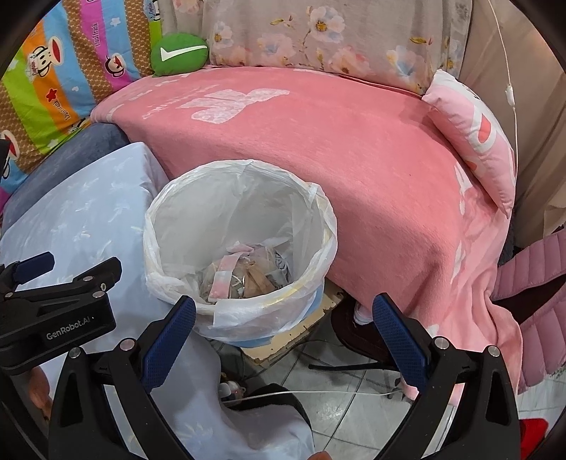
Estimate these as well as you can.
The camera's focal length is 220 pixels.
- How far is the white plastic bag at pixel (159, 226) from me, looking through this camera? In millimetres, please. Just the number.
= 274
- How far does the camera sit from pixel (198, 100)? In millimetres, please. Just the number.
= 484
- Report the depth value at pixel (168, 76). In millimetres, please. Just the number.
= 803
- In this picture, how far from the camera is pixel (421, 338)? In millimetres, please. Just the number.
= 69
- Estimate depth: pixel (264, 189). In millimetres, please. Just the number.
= 357
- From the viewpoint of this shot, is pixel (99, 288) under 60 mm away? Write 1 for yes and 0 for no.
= 0
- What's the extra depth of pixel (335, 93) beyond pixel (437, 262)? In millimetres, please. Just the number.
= 263
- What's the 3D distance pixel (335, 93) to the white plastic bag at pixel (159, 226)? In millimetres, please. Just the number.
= 559
